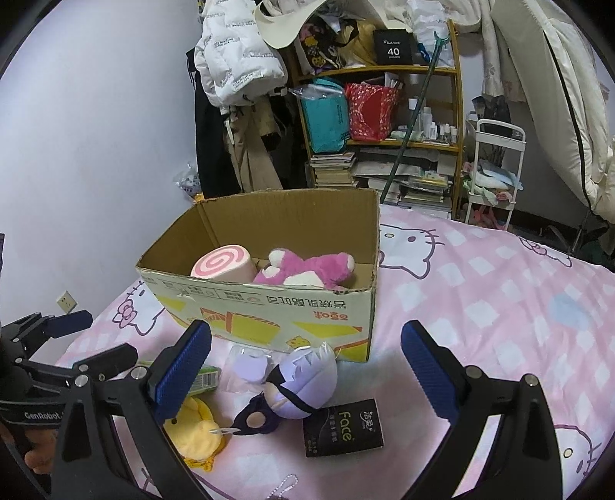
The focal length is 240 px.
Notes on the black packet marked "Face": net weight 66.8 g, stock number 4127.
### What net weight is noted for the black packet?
66.8 g

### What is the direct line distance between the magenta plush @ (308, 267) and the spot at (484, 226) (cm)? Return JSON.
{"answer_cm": 98.2}

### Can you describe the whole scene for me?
A black two-fingered gripper reaches over a bed with a pink, cartoon-cat-patterned cover, where an open box holds a pink and white plush and a round swirled item. A few small items, including a purple plush and a yellow one, lie in front of the box. Behind the bed are a cluttered shelf, hanging clothes and a small white cart.

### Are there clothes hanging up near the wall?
Yes, there are.

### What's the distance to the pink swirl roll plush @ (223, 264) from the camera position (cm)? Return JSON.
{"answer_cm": 27.1}

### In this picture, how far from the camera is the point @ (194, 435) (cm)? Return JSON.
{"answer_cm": 14.1}

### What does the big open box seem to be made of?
It seems to be made of cardboard.

